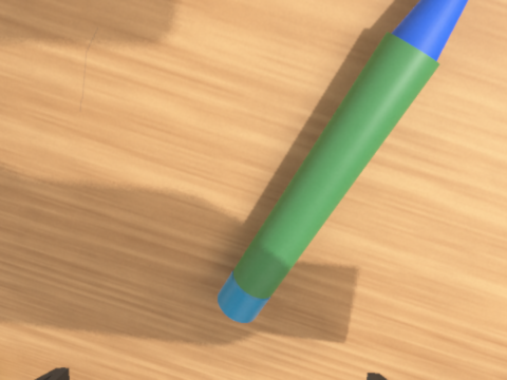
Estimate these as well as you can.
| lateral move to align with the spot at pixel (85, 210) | left by 4.7 centimeters |
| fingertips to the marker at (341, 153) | 7.9 centimeters |
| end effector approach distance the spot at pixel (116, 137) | 1.1 centimeters |
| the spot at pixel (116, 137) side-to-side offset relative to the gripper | left by 3.2 centimeters |
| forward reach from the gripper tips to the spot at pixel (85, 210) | 2.0 centimeters |
